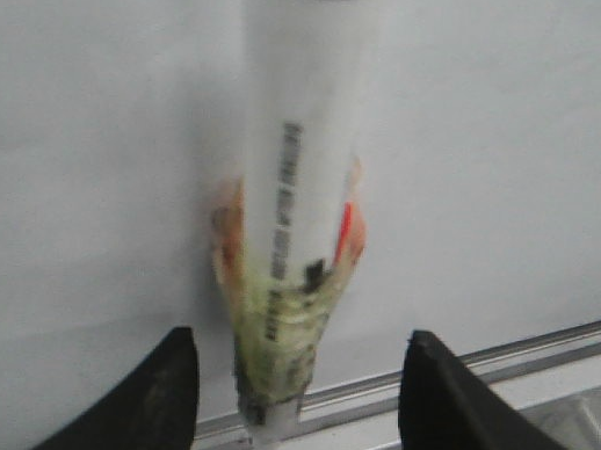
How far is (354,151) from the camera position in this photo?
10.9 centimetres

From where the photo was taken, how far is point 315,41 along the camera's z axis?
0.207 feet

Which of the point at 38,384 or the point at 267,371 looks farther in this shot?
the point at 38,384

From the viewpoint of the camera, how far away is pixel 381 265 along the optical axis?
0.467ft

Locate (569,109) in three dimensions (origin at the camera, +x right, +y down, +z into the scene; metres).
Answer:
(0.056, -0.024, 0.118)

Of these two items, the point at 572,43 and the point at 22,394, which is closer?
the point at 572,43

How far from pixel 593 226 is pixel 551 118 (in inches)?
2.10

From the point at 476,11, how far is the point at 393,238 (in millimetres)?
57

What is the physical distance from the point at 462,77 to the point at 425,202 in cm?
3.3

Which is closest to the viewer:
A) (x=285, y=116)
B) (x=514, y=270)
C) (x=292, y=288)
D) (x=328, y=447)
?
(x=285, y=116)

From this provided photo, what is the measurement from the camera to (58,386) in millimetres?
142

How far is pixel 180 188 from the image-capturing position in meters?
0.104

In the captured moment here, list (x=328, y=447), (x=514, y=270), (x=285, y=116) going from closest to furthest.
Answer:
(x=285, y=116) → (x=514, y=270) → (x=328, y=447)

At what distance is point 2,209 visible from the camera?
9.7 cm

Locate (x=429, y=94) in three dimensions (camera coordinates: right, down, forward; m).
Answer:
(0.024, -0.024, 0.104)

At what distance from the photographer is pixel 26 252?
105mm

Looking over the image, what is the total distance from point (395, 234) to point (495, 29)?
5.2 cm

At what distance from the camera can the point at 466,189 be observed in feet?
0.424

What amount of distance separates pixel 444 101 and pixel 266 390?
0.067 metres

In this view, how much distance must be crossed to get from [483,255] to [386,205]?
43 mm

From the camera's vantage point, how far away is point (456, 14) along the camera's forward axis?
93mm

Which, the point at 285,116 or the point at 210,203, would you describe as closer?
the point at 285,116

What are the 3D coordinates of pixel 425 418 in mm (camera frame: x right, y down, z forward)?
(22, 33, 100)
